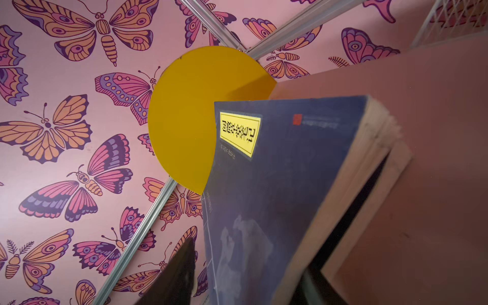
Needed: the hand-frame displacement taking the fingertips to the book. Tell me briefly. 3.1 cm right, 4.8 cm up and 1.3 cm forward to reach the book.
